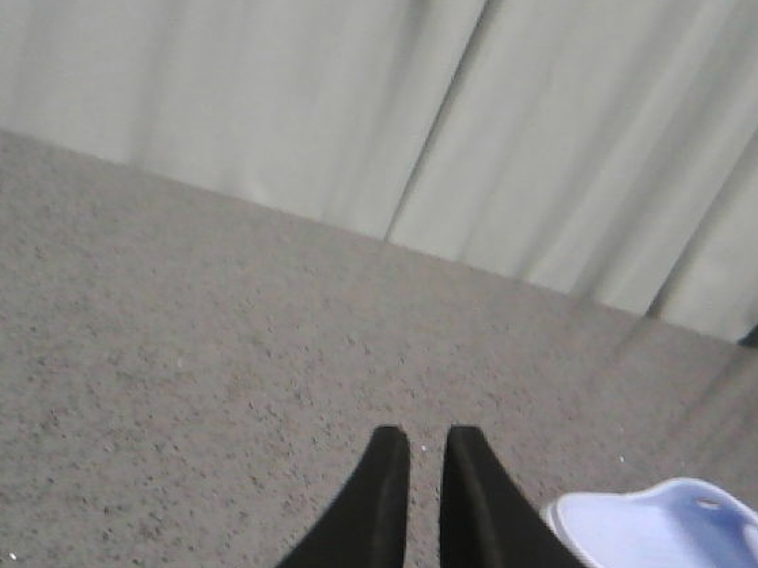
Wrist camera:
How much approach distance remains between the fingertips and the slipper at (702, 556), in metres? 0.265 metres
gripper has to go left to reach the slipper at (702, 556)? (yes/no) No
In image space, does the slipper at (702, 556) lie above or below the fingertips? Below
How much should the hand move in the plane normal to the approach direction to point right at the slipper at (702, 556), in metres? Right by 0.189 metres, down by 0.262 metres
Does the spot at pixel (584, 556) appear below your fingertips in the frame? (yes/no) Yes
